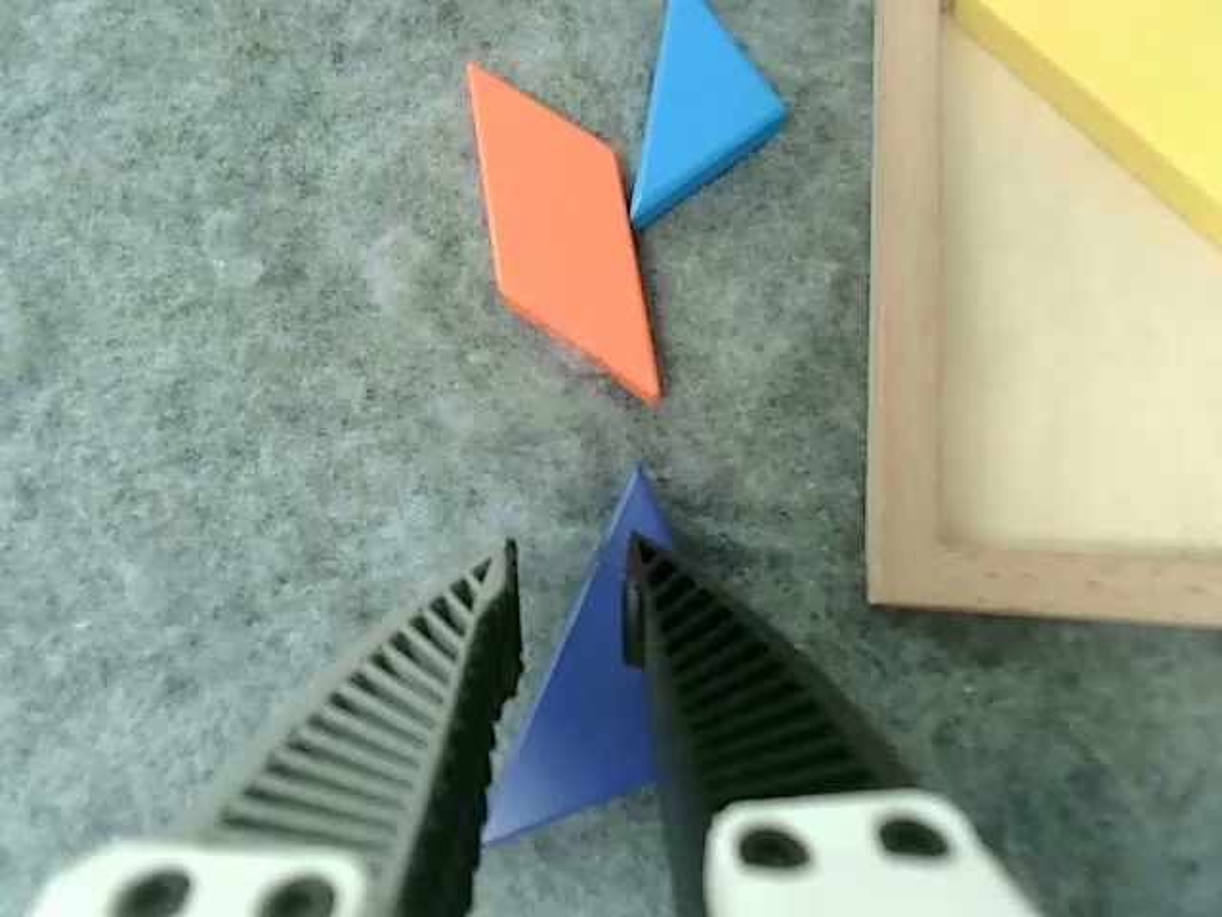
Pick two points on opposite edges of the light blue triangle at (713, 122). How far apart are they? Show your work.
Real size ≈ 2.3 cm
Opposite edges: (646, 109), (771, 134)
Size in pixels = √((771 − 646)² + (134 − 109)²) = 127 px
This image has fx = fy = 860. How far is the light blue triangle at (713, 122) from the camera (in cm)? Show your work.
Distance from the camera = focal length × real size ÷ size in pixels = 860 × 2.3 ÷ 127 = 15.6 cm
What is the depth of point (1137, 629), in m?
0.139
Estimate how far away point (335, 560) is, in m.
0.155
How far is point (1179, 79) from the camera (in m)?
0.149
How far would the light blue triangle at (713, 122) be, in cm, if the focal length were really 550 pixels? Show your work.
Distance from the camera = focal length × real size ÷ size in pixels = 550 × 2.3 ÷ 127 = 10.0 cm
